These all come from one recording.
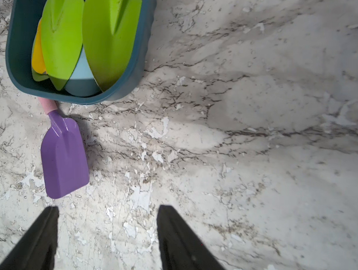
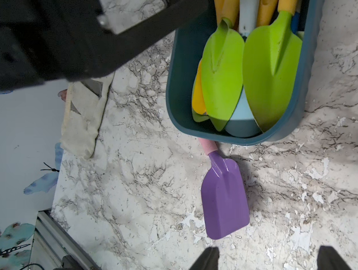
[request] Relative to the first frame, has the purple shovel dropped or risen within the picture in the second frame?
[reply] dropped
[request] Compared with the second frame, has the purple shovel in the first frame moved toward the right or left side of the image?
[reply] left
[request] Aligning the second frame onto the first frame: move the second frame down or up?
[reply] up
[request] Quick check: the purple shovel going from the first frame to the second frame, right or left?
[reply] right
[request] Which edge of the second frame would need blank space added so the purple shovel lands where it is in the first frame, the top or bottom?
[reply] bottom
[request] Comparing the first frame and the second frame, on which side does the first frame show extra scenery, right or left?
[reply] right
